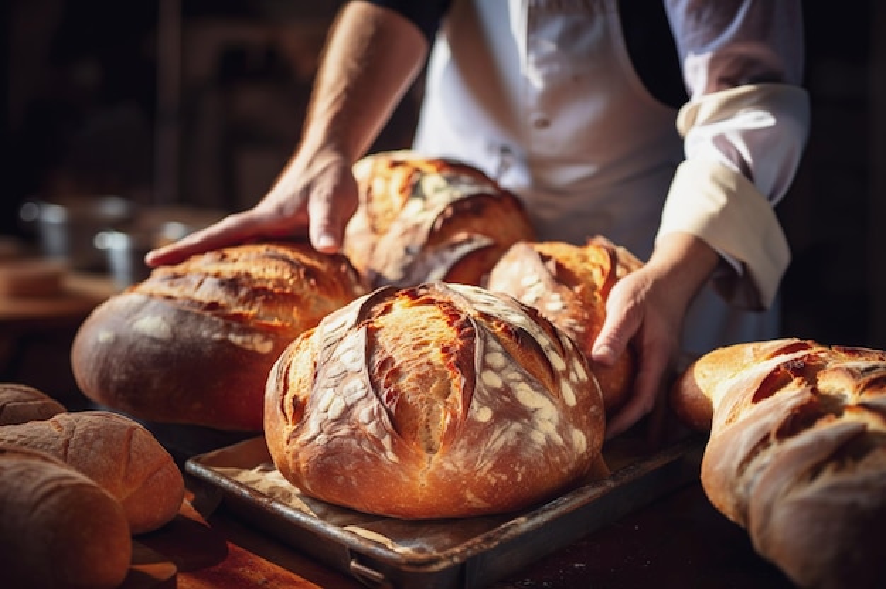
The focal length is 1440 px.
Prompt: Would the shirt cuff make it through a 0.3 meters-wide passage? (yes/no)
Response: yes

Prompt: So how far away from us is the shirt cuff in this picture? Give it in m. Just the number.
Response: 1.34

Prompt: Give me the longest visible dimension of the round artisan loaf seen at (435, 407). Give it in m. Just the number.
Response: 0.26

